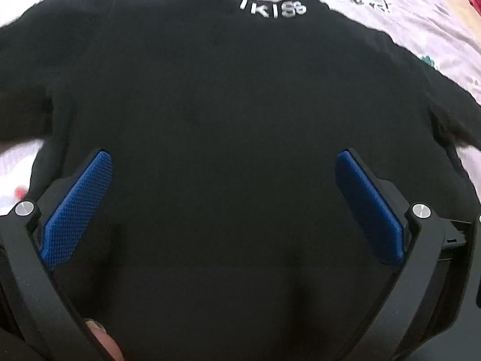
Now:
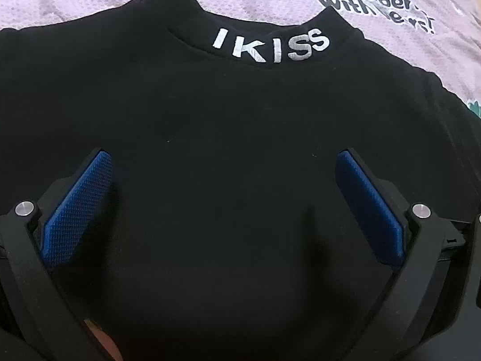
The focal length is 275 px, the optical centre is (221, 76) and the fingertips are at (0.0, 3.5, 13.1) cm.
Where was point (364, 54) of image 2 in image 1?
[329, 17]
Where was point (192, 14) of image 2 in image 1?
out of view
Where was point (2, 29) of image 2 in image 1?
out of view
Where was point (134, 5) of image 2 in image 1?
out of view
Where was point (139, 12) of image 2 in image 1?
out of view
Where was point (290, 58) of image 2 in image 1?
[283, 16]
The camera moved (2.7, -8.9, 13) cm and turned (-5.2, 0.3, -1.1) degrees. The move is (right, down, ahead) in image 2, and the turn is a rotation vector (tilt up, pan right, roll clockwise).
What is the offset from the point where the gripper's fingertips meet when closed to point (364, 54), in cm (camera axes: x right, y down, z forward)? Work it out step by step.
In image 1: (329, 17)
Lens distortion: too large to triangulate
Depth ≈ 19.7 cm
Right of the camera ≈ 11.4 cm
Down from the camera ≈ -1.8 cm
Offset = (right, down, depth) - fingertips = (11.4, -1.8, 19.7) - (0.0, 3.5, 13.1) = (11.4, -5.3, 6.6) cm
Between the fingers? no
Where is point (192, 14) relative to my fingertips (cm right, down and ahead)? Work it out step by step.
In image 1: out of view, so can't triangulate
Depth ≈ 17.9 cm
Right of the camera ≈ -1.9 cm
Down from the camera ≈ -4.2 cm
Offset = (right, down, depth) - fingertips = (-1.9, -4.2, 17.9) - (0.0, 3.5, 13.1) = (-1.9, -7.7, 4.8) cm
Between the fingers? no
